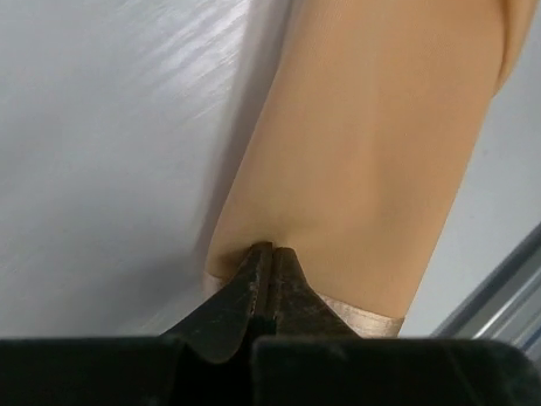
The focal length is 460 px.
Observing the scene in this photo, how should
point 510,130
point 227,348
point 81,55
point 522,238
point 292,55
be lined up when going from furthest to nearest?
point 522,238, point 510,130, point 292,55, point 81,55, point 227,348

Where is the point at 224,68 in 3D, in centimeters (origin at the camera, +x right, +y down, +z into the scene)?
(-1.2, -3.6, 12.4)

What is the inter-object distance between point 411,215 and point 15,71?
5.04 inches

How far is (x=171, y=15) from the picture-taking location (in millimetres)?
112

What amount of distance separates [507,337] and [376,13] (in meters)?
0.239

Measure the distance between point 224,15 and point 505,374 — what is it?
10.9 centimetres

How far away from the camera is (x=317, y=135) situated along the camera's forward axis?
138mm

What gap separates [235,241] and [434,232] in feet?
0.256

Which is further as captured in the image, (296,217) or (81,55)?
(296,217)

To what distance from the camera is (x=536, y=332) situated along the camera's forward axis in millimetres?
304

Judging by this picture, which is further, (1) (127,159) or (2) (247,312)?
(1) (127,159)

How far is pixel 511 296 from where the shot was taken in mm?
265

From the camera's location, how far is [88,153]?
115 mm

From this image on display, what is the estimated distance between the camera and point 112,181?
121mm

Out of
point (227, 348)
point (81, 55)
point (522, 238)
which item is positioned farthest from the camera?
point (522, 238)

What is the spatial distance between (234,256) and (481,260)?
15.1 cm

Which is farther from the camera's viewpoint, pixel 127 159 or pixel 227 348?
pixel 127 159

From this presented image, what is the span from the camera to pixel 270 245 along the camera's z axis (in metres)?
0.142

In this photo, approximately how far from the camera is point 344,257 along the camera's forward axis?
0.159 m

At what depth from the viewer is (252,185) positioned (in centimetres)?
13.6

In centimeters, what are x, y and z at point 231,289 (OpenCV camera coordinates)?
(-0.9, 2.0, 10.4)

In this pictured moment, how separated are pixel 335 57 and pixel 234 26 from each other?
3.1 centimetres

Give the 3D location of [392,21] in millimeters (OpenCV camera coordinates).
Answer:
(37, -55, 137)
